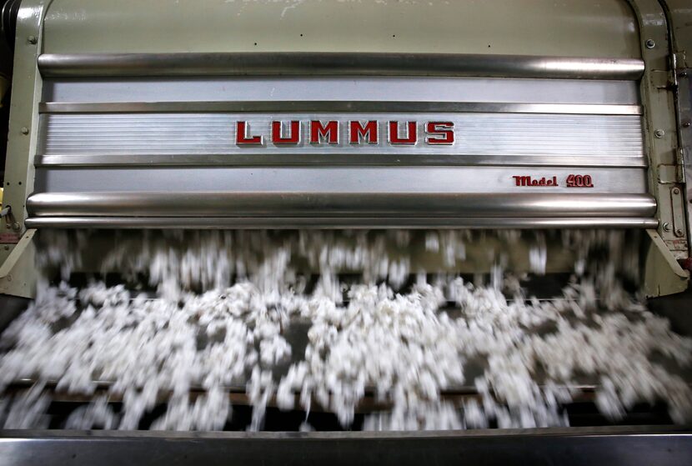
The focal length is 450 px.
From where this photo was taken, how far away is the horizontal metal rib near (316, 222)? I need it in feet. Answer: 4.1
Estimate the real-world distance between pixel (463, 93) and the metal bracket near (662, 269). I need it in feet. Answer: 2.3
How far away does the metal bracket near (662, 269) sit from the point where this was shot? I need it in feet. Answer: 3.9
